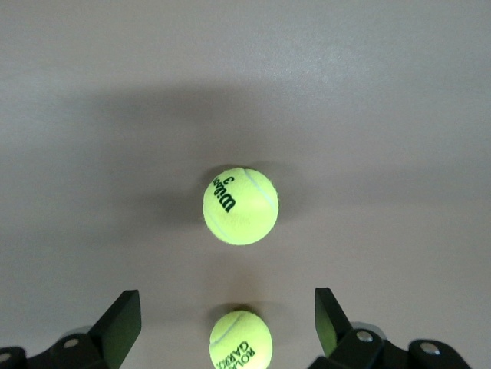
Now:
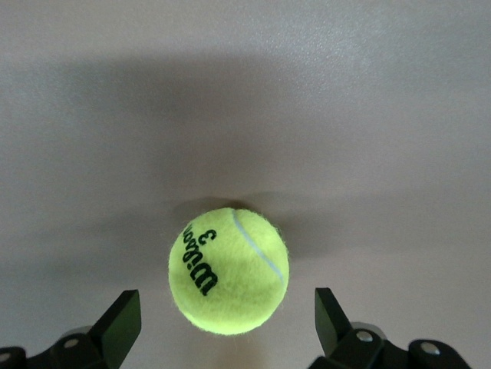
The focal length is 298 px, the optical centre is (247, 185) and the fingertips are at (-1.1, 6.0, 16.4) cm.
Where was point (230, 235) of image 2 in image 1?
[242, 179]
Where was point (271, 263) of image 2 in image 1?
[266, 196]
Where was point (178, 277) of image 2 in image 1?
[210, 205]
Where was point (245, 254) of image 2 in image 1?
[251, 189]
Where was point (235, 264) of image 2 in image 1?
[245, 194]
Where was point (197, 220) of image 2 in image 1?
[221, 174]
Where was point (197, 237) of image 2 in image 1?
[222, 181]
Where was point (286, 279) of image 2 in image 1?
[276, 207]
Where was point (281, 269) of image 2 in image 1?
[273, 200]
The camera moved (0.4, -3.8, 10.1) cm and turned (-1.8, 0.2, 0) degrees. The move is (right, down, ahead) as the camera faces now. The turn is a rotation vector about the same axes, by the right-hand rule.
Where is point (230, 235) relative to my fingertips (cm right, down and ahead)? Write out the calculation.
Same point in image 1: (242, 179)
Lens distortion: small
Without the rotation = (242, 179) rotated by (1.8, -0.2, 0) degrees = (241, 170)
Shift in y = 170 - 235 = -65 px
Pixels from centre = 170 - 185 = -15 px
Depth = (focal length × move down - pixels from centre × move ahead) / shift = (298 × (-3.8) - (-15) × 10.1) / (-65) = (-1132.4 - (-151.5)) / (-65) = -980.9 / (-65) = 15.1 cm
Right of the camera = (x - centre x) × depth / focal length = (230 - 247) × 15.1 / 298 = -0.9 cm
Down from the camera = (y - centre y) × depth / focal length = (235 - 185) × 15.1 / 298 = 2.5 cm
Offset = (right, down, depth) - fingertips = (-0.9, 2.5, 15.1) - (-1.1, 6.0, 16.4) = (0.2, -3.5, -1.3) cm
Would closing now pinch that exact spot? no
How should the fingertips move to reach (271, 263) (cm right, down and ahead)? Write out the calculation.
Same point in image 1: (266, 196)
Lens distortion: small
Without the rotation = (266, 196) rotated by (1.8, -0.2, 0) degrees = (265, 187)
Shift in y = 187 - 263 = -76 px
Pixels from centre = 187 - 185 = 2 px
Depth = (focal length × move down - pixels from centre × move ahead) / shift = (298 × (-3.8) - 2 × 10.1) / (-76) = (-1132.4 - 20.2) / (-76) = -1152.6 / (-76) = 15.2 cm
Right of the camera = (x - centre x) × depth / focal length = (271 - 247) × 15.2 / 298 = 1.2 cm
Down from the camera = (y - centre y) × depth / focal length = (263 - 185) × 15.2 / 298 = 4.0 cm
Offset = (right, down, depth) - fingertips = (1.2, 4.0, 15.2) - (-1.1, 6.0, 16.4) = (2.3, -2.0, -1.2) cm
Would closing now pinch that exact spot? no
